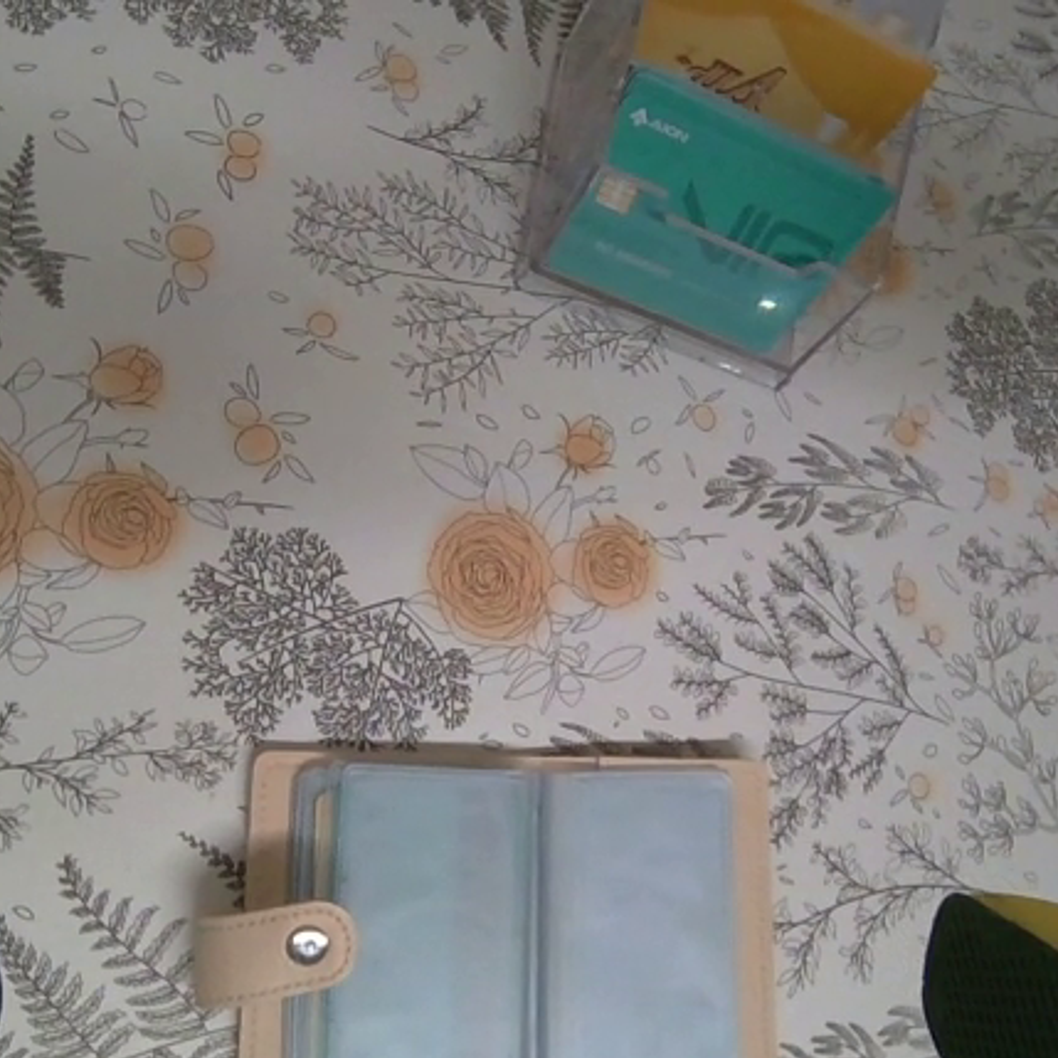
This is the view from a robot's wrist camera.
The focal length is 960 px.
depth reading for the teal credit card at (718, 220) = 0.296 m
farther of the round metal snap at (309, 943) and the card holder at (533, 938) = The card holder
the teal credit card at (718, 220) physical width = 0.081 m
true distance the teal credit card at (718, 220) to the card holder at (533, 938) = 0.221 m
